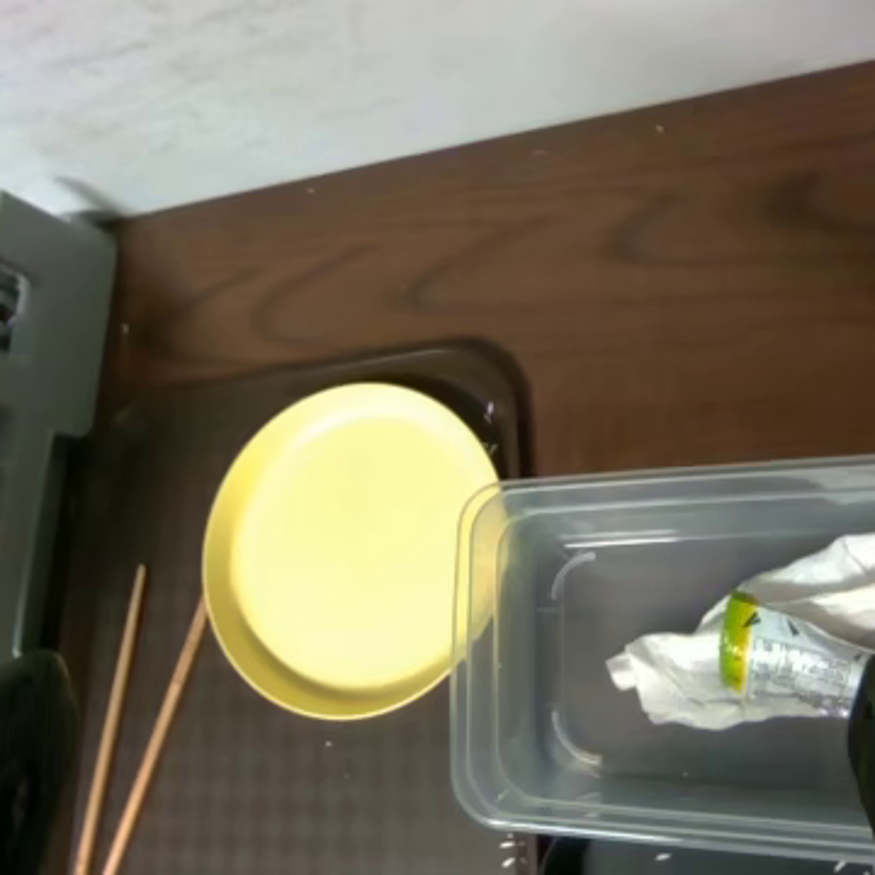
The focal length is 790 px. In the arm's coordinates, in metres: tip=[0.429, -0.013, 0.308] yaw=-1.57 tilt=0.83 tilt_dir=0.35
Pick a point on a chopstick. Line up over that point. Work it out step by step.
Chopstick: pixel (132, 618)
Spot straight below the gripper: (683, 717)
Gap right in the picture: about -0.327 m
Gap up in the picture: about 0.056 m
Picture right, in the arm's axes = (cos(yaw), sin(yaw)) = (cos(-1.57), sin(-1.57)) = (0.001, -1.000)
Picture up, in the arm's axes = (-sin(yaw), cos(yaw)) = (1.000, 0.001)
Move = gap right * picture right + gap up * picture up = -0.327 * (0.001, -1.000) + 0.056 * (1.000, 0.001) = (0.056, 0.327) m
Goal = tip + move = (0.429, -0.013) + (0.056, 0.327) = (0.485, 0.314) m
Length of the move = sqrt(0.056^2 + 0.327^2) = 0.332 m
Lined up before the move (within 0.02 m)? 0.332 >= 0.02, so no
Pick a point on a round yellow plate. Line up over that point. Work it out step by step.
Round yellow plate: pixel (358, 472)
Spot straight below the gripper: (683, 717)
Gap right in the picture: about -0.174 m
Gap up in the picture: about 0.136 m
Picture right, in the arm's axes = (cos(yaw), sin(yaw)) = (cos(-1.57), sin(-1.57)) = (0.001, -1.000)
Picture up, in the arm's axes = (-sin(yaw), cos(yaw)) = (1.000, 0.001)
Move = gap right * picture right + gap up * picture up = -0.174 * (0.001, -1.000) + 0.136 * (1.000, 0.001) = (0.136, 0.174) m
Goal = tip + move = (0.429, -0.013) + (0.136, 0.174) = (0.565, 0.161) m
Length of the move = sqrt(0.136^2 + 0.174^2) = 0.221 m
Lined up before the move (within 0.02 m)? 0.221 >= 0.02, so no
